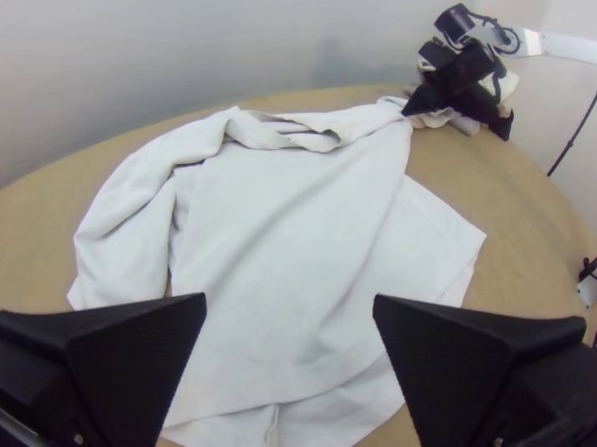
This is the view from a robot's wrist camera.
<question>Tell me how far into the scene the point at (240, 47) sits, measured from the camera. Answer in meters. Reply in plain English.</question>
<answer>The distance between the lens and the point at (240, 47) is 0.535 m.</answer>
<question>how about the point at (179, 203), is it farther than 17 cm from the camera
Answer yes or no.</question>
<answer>yes</answer>
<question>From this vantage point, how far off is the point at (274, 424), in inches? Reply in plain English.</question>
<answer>The camera is separated from the point at (274, 424) by 7.8 in.</answer>
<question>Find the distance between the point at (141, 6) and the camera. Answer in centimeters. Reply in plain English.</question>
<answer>Seen from the camera, the point at (141, 6) lies at a depth of 35.5 cm.</answer>
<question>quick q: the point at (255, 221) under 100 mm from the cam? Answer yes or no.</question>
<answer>no</answer>
